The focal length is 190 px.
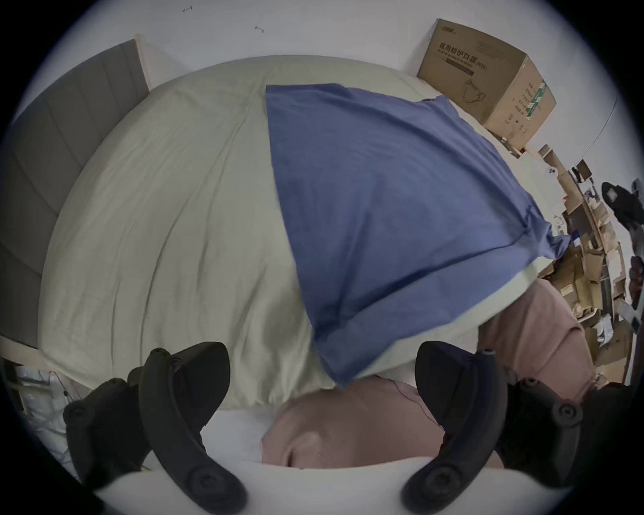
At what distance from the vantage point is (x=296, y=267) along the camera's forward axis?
0.150 metres

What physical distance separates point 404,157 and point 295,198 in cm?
17.4

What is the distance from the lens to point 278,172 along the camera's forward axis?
0.617 feet

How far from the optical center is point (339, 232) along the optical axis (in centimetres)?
16.7

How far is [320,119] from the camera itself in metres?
0.246

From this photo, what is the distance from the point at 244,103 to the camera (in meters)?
0.259

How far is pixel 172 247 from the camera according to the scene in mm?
140

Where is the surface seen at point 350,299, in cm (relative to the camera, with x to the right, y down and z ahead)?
(2.2, 3.2, 14.6)

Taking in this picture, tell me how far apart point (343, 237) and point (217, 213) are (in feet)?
0.391

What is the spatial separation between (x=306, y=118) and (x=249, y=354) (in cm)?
31.3

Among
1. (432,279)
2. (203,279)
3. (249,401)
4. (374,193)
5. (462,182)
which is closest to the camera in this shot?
(249,401)

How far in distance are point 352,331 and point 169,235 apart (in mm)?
185

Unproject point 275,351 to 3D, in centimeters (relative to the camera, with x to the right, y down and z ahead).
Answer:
(-3.3, 6.6, 12.2)

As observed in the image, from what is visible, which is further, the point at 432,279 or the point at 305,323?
the point at 432,279

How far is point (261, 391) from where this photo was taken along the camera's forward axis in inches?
4.45

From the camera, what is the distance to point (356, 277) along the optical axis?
0.153 meters

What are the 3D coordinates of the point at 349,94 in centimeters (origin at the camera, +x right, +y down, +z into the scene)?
(6.0, -36.1, 31.5)

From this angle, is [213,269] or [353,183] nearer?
[213,269]

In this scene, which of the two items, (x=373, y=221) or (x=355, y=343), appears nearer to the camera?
(x=355, y=343)

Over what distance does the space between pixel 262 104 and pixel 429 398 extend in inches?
16.58

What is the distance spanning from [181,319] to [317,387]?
0.385 feet

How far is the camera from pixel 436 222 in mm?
190

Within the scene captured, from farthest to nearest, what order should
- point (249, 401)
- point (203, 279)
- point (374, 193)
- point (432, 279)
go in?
point (374, 193) → point (432, 279) → point (203, 279) → point (249, 401)
